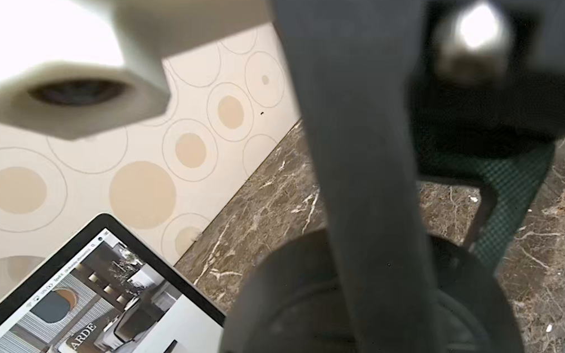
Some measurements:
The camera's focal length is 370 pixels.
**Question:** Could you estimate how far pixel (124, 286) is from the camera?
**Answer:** about 14.4 in

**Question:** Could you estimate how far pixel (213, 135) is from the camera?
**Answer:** about 30.0 in

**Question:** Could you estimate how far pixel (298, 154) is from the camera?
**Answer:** about 29.1 in

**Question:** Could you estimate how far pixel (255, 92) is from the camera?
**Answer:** about 32.5 in

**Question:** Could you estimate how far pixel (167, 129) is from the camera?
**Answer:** about 27.9 in

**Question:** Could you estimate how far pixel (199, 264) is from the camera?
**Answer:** about 24.7 in

